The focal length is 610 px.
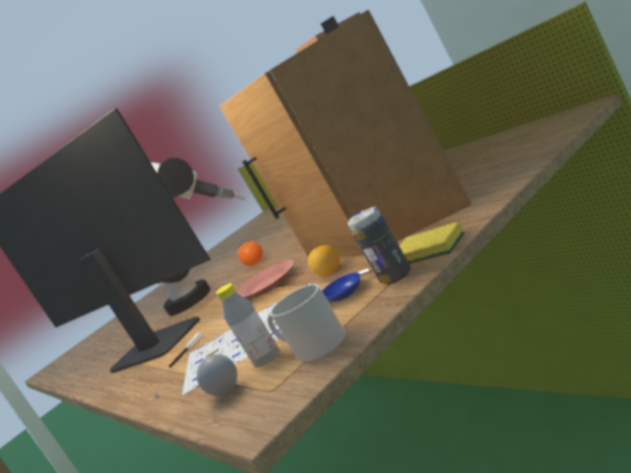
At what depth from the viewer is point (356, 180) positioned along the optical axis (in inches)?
48.09

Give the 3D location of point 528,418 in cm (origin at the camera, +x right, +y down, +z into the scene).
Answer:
(67.1, 57.7, 199.3)

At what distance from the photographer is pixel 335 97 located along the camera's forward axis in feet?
3.861

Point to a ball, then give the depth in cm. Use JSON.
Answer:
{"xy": [217, 375], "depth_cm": 94.8}

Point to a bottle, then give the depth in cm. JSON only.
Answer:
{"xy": [248, 327], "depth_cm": 99.4}

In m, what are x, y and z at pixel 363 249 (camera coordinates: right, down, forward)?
(0.081, 0.021, 1.035)

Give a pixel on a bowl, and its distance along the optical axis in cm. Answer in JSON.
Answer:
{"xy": [340, 286], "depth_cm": 114.4}

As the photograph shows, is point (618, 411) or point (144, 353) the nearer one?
point (144, 353)

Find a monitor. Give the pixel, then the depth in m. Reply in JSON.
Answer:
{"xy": [97, 234], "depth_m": 1.395}

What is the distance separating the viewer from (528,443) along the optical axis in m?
1.891

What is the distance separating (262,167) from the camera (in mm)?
1399

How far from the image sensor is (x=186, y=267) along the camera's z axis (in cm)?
133.2

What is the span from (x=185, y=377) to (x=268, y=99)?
1.873ft

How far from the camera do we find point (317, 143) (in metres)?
1.206

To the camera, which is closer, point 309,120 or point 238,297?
point 238,297

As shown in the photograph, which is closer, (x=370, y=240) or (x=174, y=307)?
(x=370, y=240)

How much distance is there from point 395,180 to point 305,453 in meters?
1.598

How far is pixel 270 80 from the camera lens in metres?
1.176

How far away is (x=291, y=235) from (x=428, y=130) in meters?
0.755

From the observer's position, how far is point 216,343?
1250 mm

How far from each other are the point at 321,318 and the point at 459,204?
446 millimetres
